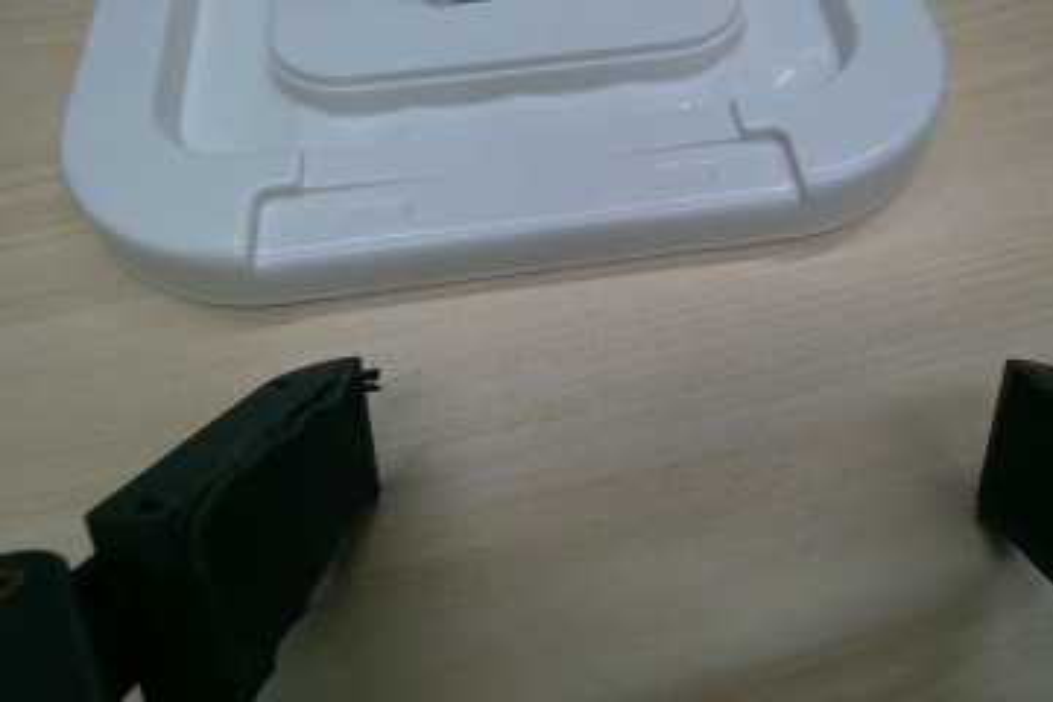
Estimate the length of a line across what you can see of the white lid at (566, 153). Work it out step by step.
Actual size ≈ 16.0 cm
Edge pixels: (62, 153), (919, 153)
Apparent size = 919 - 62 = 857 px
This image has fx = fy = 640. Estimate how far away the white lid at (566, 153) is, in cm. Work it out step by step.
Distance = focal length × actual size / apparent size = 640 × 16.0 / 857 = 11.9 cm
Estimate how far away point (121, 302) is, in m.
0.116
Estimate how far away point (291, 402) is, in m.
0.073
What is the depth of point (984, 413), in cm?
10.5
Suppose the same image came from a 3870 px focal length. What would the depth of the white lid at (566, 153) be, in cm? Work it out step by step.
Distance = focal length × actual size / apparent size = 3870 × 16.0 / 857 = 72.3 cm
